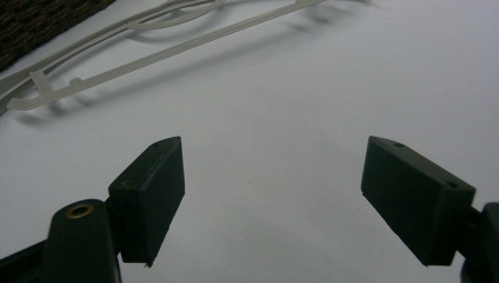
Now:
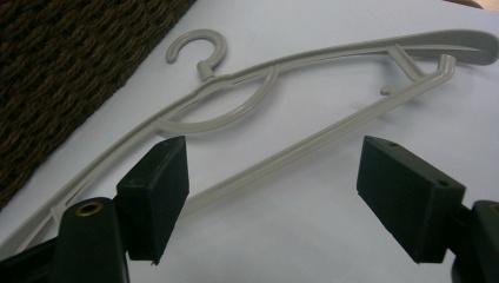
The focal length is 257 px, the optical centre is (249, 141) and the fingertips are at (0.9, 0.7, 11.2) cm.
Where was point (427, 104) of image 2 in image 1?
[333, 22]
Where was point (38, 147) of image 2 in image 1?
[24, 35]
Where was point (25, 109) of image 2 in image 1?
out of view
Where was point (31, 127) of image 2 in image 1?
[21, 15]
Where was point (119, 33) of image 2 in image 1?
out of view
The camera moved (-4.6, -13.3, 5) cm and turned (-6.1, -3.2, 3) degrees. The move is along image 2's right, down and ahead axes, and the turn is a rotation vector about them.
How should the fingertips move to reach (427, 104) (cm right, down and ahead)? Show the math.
In image 1: (333, 22)
Lens distortion: small
Without the rotation = (333, 22) rotated by (6.1, 3.2, -3) degrees = (347, -21)
Shift in y = -21 - 104 = -125 px
Pixels from centre = -21 - 141 = -162 px
Depth = (focal length * move down - pixels from centre * move ahead) / shift = (257 * (-13.3) - (-162) * 5) / (-125) = (-3418.1 - (-810)) / (-125) = -2608.1 / (-125) = 20.9 cm
Right of the camera ≈ 14.7 cm
Down from the camera ≈ -3.0 cm
Offset = (right, down, depth) - fingertips = (14.7, -3.0, 20.9) - (0.9, 0.7, 11.2) = (13.8, -3.7, 9.7) cm
Between the fingers? no
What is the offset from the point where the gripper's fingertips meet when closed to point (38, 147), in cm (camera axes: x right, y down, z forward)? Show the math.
In image 1: (24, 35)
Lens distortion: small
Without the rotation = (24, 35) rotated by (6.1, 3.2, -3) degrees = (33, 19)
Shift in y = 19 - 147 = -128 px
Pixels from centre = 19 - 141 = -122 px
Depth = (focal length * move down - pixels from centre * move ahead) / shift = (257 * (-13.3) - (-122) * 5) / (-128) = (-3418.1 - (-610)) / (-128) = -2808.1 / (-128) = 21.9 cm
Right of the camera ≈ -18.2 cm
Down from the camera ≈ 0.6 cm
Offset = (right, down, depth) - fingertips = (-18.2, 0.6, 21.9) - (0.9, 0.7, 11.2) = (-19.1, -0.1, 10.7) cm
Between the fingers? no
